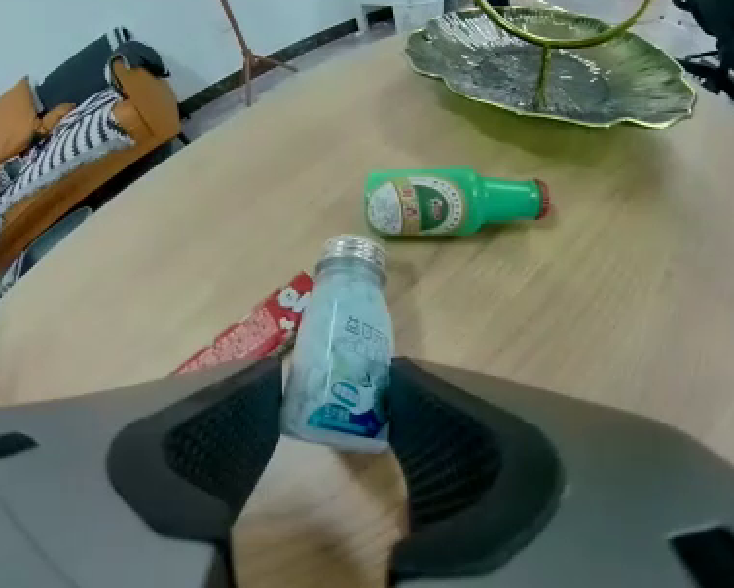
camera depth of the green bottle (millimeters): 132
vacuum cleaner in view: no
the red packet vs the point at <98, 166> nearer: red packet
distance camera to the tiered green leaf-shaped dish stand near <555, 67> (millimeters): 191
